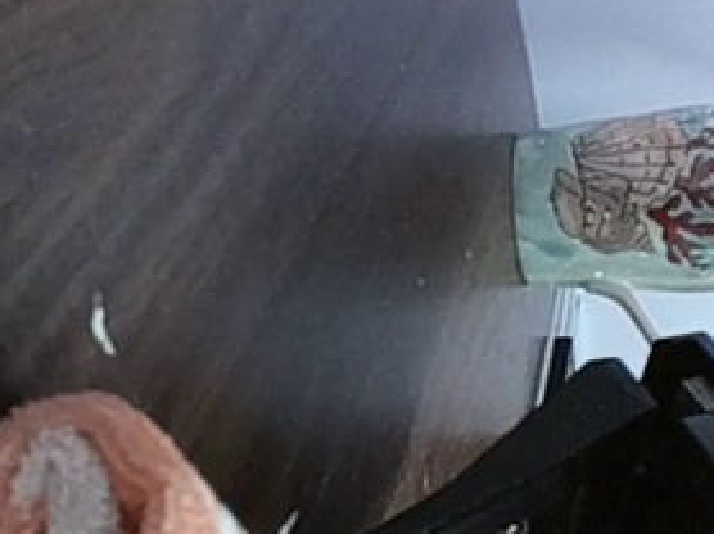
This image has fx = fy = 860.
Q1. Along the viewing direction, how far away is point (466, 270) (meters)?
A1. 0.298 meters, roughly.

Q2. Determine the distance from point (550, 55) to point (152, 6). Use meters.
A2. That's roughly 0.431 meters.

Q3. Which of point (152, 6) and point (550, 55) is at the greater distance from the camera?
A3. Point (550, 55) is further.

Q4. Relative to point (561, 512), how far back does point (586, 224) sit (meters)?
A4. Approximately 0.202 meters.

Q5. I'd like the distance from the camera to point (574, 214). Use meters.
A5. That's 0.377 meters.

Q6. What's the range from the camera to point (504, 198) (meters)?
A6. Roughly 0.371 meters.

